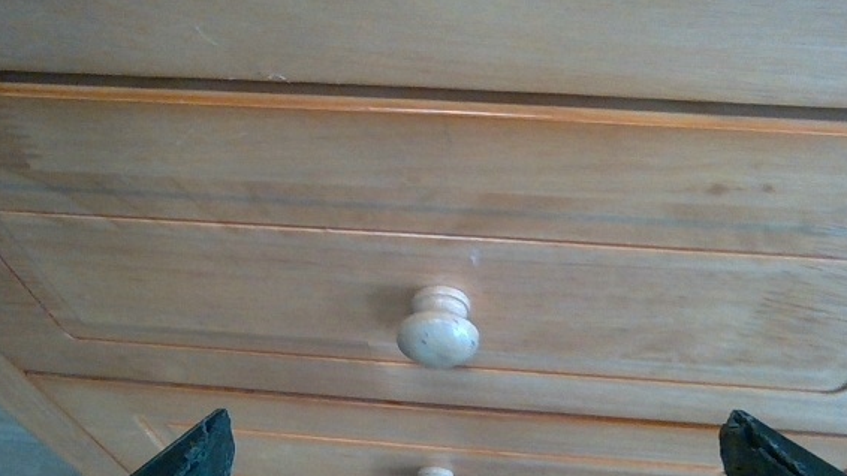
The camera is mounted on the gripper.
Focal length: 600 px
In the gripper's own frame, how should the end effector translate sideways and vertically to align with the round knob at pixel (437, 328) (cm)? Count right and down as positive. -0.2, 2.7
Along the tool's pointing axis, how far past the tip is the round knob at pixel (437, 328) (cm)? 7.0
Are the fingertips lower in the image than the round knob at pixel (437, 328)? yes
